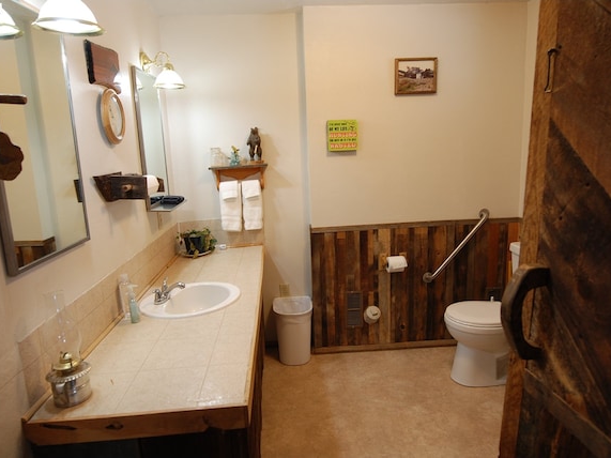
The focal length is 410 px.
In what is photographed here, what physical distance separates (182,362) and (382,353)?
6.61 feet

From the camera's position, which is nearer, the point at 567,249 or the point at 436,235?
the point at 567,249

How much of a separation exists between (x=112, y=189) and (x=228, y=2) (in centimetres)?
156

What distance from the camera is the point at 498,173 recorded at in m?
3.03

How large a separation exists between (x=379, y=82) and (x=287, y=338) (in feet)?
6.27

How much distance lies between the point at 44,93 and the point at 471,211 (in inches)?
108

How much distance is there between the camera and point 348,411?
2434 millimetres

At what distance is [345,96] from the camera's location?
9.32ft

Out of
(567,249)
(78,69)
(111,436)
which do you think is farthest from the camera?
(78,69)

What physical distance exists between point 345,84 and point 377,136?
1.39 feet

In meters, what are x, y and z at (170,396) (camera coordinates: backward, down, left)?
(-1.25, 0.52, 0.42)

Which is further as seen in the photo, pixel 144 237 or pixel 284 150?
pixel 284 150

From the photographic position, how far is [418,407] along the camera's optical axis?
2.46 metres

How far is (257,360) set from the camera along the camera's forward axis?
78.7 inches

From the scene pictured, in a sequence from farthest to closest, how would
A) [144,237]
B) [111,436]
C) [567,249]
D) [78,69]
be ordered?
[144,237]
[78,69]
[111,436]
[567,249]

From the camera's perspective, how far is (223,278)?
7.72 ft

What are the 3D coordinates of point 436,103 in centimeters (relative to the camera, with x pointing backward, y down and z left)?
(-290, -88, -92)

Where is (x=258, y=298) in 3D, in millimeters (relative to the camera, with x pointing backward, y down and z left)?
(-2040, 346, 236)

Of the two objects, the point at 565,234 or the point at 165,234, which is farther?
the point at 165,234

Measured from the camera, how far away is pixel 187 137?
9.74 feet

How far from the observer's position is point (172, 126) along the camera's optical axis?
294 centimetres

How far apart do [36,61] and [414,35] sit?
7.65 feet

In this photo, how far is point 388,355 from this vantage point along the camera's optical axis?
3079 mm
